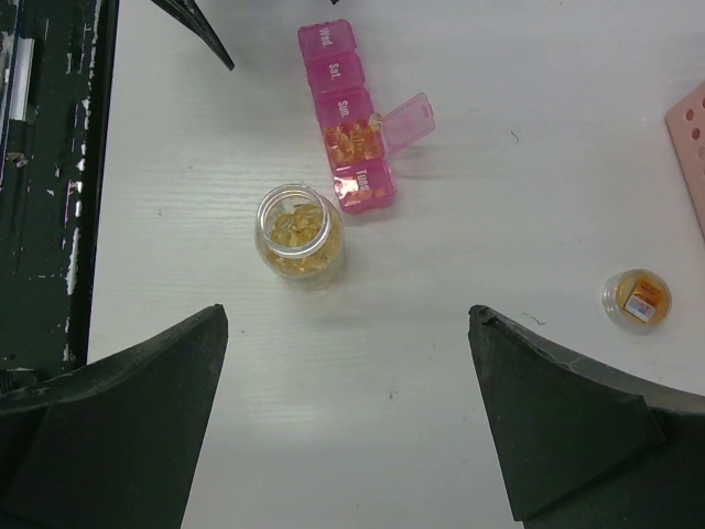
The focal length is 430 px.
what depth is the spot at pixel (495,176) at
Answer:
31.4 centimeters.
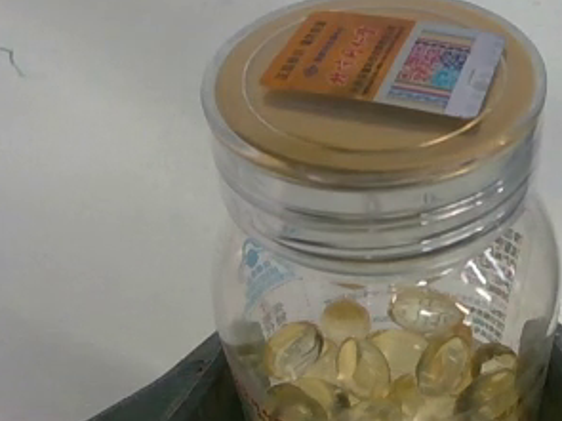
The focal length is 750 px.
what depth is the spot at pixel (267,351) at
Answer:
9.5 centimeters.
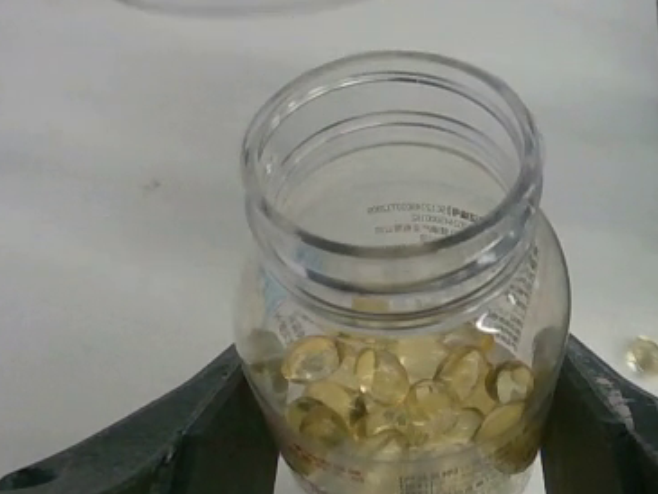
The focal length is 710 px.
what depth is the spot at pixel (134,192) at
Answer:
27.9 centimeters.
